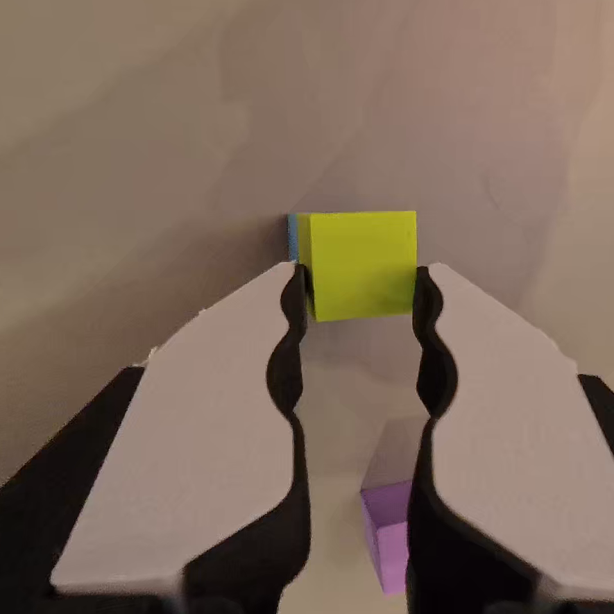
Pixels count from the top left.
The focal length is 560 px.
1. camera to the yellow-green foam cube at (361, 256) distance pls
Estimated at 13.1 cm.
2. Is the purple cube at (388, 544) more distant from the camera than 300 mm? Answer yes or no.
no
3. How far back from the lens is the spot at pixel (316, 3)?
It's roughly 16.8 cm from the lens.
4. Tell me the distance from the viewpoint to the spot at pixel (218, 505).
7.2 cm.
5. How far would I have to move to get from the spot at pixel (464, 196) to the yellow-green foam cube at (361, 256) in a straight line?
roughly 6.9 cm
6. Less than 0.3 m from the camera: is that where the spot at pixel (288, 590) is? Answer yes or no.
yes
